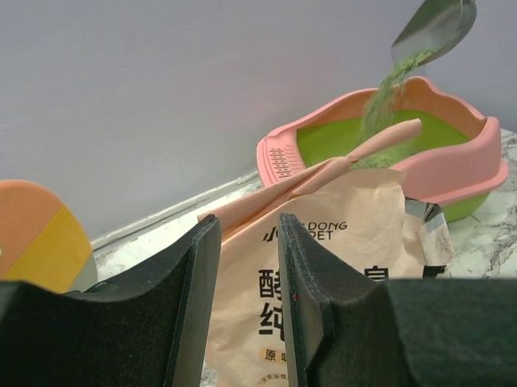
What is the lateral distance, with direction, from the gripper tips to the cream-and-orange cylinder at [26, 237]? 234 millimetres left
Which way is the beige bag at [351, 254] from the fingertips, left or right, and how far? 72 millimetres right
What's the approach distance from the fingertips to the cream-and-orange cylinder at [26, 237]? roughly 99 millimetres
